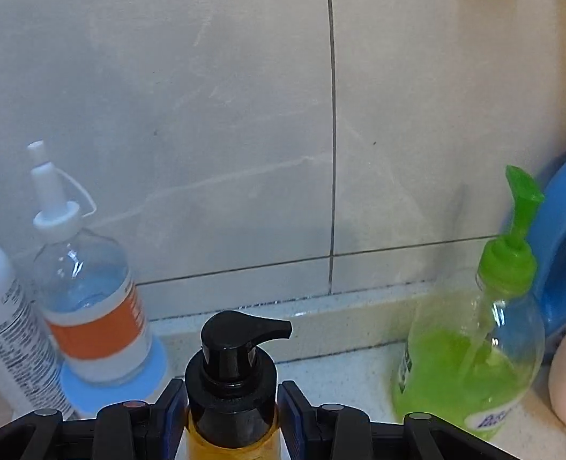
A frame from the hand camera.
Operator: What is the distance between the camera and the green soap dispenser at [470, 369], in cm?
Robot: 18.4 cm
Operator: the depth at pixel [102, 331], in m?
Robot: 0.165 m
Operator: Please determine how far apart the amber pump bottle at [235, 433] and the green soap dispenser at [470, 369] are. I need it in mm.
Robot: 137 mm
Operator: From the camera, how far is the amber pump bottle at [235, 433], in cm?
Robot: 10.7 cm
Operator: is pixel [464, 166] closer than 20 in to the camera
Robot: Yes
